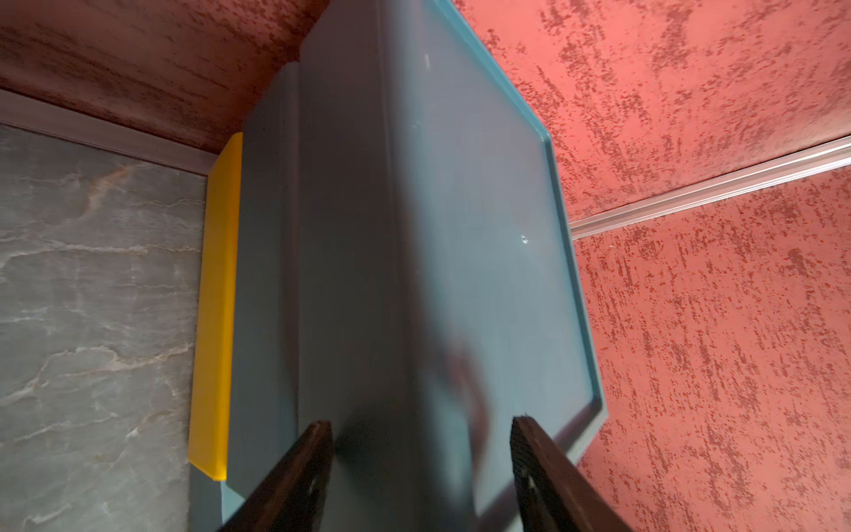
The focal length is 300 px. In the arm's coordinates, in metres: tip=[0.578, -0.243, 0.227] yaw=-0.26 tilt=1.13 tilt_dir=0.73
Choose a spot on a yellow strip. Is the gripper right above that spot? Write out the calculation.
Yellow strip: at (214, 337)
Spot straight below the gripper: (422, 432)
Error right in the image: about -0.024 m
Error up in the image: about 0.042 m
Image right, in the arm's axes = (cos(yaw), sin(yaw)) = (cos(-0.26), sin(-0.26)) = (0.966, -0.257)
Image up, in the arm's axes = (-sin(yaw), cos(yaw)) = (0.257, 0.966)
Move = error right * image right + error up * image up = -0.024 * (0.966, -0.257) + 0.042 * (0.257, 0.966) = (-0.012, 0.047) m
Goal = tip + move = (0.578, -0.243) + (-0.012, 0.047) = (0.566, -0.196) m
Length of the move = sqrt((-0.012)^2 + 0.047^2) = 0.049 m
Lined up (within 0.02 m)? 0.049 >= 0.02, so no
